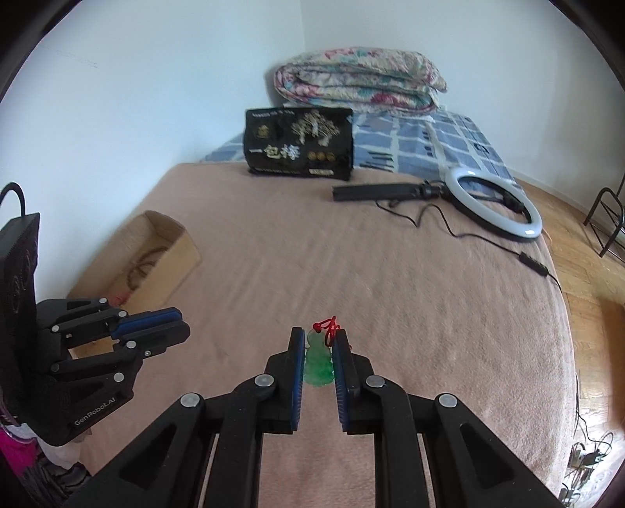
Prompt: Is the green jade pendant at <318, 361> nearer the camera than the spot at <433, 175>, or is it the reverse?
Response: It's the green jade pendant at <318, 361>.

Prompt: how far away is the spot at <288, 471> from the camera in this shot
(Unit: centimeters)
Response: 17.2 centimeters, roughly.

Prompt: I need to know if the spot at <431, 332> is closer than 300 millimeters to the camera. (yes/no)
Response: yes

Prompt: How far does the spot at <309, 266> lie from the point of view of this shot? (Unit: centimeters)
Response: About 33.3 centimeters from the camera.

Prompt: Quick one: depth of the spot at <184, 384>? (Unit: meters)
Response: Its depth is about 0.233 meters.

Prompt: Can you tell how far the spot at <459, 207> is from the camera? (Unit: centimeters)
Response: Close to 38.8 centimeters.

